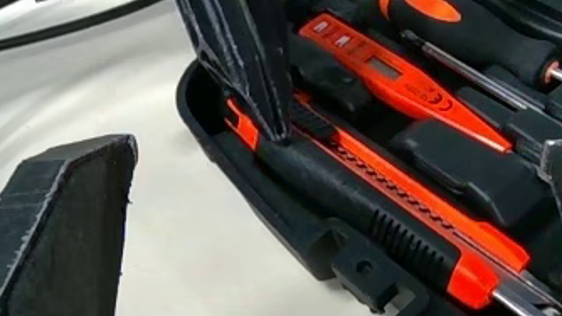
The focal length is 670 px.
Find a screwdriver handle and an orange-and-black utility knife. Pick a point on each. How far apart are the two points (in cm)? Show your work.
Screwdriver handle: at (423, 7), depth ≈ 26.8 cm
Orange-and-black utility knife: at (350, 182), depth ≈ 22.1 cm
Difference in the image plane ≈ 7.4 cm
Depth difference = 26.8 − 22.1 = 4.7 cm
Distance = √(difference in the image plane² + depth difference²) = √(7.4² + 4.7²) = 8.8 cm
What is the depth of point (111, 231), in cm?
9.1
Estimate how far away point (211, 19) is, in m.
0.223
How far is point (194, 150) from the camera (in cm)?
27.5
